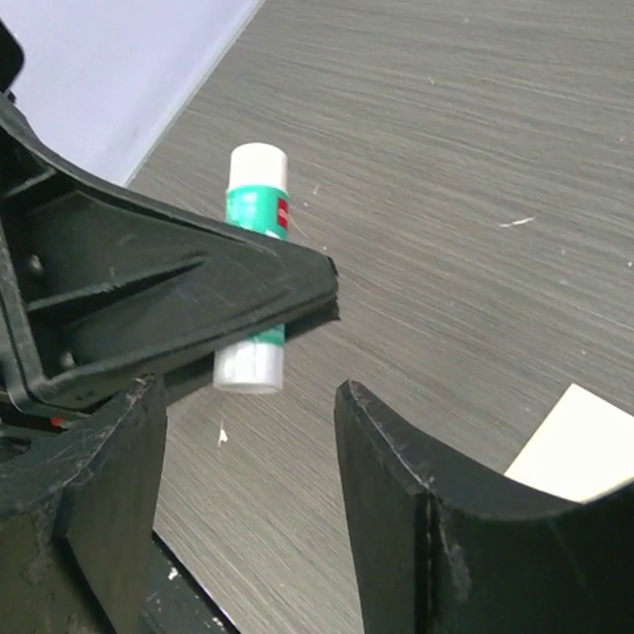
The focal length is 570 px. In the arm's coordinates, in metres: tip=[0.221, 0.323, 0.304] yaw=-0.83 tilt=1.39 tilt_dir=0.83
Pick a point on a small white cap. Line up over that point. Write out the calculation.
Small white cap: at (248, 362)
Spot straight below the gripper: (254, 397)
Offset right in the image ≈ 0.000 m
Offset up in the image ≈ 0.008 m
Image right, in the arm's axes = (cos(yaw), sin(yaw)) = (cos(-0.83), sin(-0.83)) = (0.675, -0.738)
Image up, in the arm's axes = (-sin(yaw), cos(yaw)) = (0.738, 0.675)
Move = offset right * image right + offset up * image up = 0.000 * (0.675, -0.738) + 0.008 * (0.738, 0.675) = (0.006, 0.005) m
Goal = tip + move = (0.221, 0.323) + (0.006, 0.005) = (0.227, 0.328) m
Distance to move = sqrt(0.006^2 + 0.005^2) = 0.008 m
Lined up before moving (within 0.02 m)? 0.008 < 0.02, so yes
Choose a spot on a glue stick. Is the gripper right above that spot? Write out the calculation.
Glue stick: at (256, 210)
Spot straight below the gripper: (254, 397)
Offset right in the image ≈ 0.008 m
Offset up in the image ≈ 0.051 m
Image right, in the arm's axes = (cos(yaw), sin(yaw)) = (cos(-0.83), sin(-0.83)) = (0.675, -0.738)
Image up, in the arm's axes = (-sin(yaw), cos(yaw)) = (0.738, 0.675)
Move = offset right * image right + offset up * image up = 0.008 * (0.675, -0.738) + 0.051 * (0.738, 0.675) = (0.043, 0.029) m
Goal = tip + move = (0.221, 0.323) + (0.043, 0.029) = (0.264, 0.352) m
Distance to move = sqrt(0.043^2 + 0.029^2) = 0.052 m
Lined up (within 0.02 m)? 0.052 >= 0.02, so no
